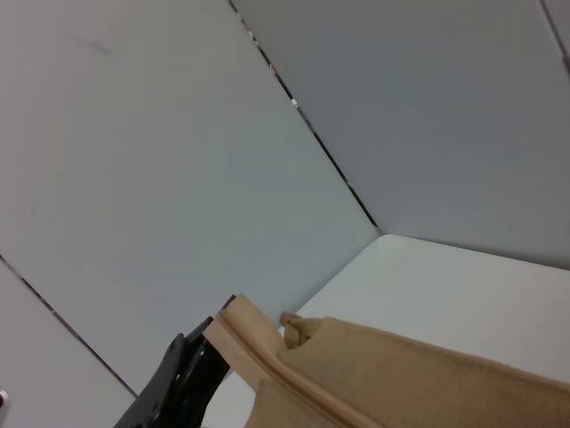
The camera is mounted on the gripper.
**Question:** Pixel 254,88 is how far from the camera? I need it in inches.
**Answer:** I'd say 28.0 in.

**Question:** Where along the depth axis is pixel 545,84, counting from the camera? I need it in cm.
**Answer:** Roughly 39.3 cm from the viewpoint.

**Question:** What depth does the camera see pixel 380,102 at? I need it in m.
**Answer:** Roughly 0.566 m.

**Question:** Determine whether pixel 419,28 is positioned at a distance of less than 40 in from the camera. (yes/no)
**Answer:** Yes.

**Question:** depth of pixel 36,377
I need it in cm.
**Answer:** Around 66.3 cm.

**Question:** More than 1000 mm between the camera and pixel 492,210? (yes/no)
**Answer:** No.

